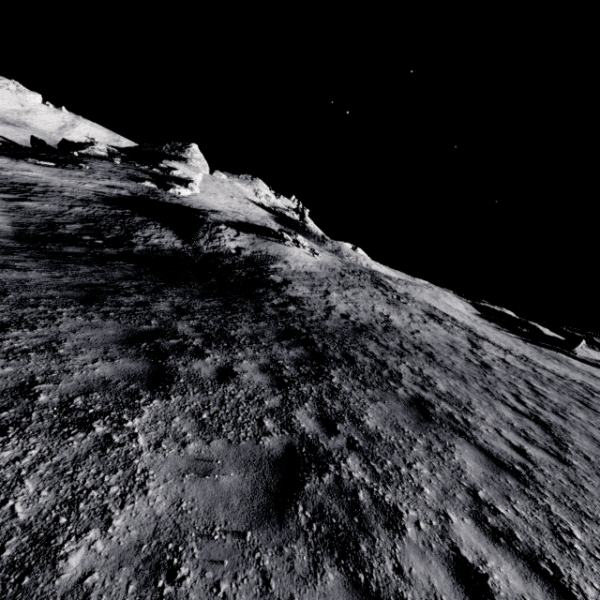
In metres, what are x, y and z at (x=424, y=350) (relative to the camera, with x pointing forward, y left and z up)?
(12.50, -5.18, -2.09)

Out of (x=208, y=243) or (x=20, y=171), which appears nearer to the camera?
(x=208, y=243)

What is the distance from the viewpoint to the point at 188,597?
201 cm

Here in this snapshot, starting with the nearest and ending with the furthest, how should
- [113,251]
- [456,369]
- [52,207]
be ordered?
1. [456,369]
2. [113,251]
3. [52,207]

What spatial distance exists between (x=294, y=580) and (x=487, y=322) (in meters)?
47.1

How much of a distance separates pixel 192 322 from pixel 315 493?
551 cm

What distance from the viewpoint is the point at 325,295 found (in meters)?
19.0

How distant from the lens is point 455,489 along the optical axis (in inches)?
158

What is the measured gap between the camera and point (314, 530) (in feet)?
9.17

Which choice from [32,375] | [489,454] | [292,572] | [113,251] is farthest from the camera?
[113,251]

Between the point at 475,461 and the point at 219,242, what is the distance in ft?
78.7

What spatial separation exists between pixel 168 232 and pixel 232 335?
20.0 meters

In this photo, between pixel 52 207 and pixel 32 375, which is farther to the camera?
pixel 52 207

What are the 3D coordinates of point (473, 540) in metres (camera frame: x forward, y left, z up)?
(3.27, -1.89, -2.62)

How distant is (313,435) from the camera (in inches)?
169

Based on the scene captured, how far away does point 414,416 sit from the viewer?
5891 mm

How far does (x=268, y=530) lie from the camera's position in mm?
2664

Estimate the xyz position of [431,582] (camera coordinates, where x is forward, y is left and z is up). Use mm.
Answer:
(2646, -1162, -2493)

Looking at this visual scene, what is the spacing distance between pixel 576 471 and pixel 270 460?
6.29 m

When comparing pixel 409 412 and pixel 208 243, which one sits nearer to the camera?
pixel 409 412

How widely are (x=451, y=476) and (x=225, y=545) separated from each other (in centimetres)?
338

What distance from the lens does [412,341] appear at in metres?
13.4

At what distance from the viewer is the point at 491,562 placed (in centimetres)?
305
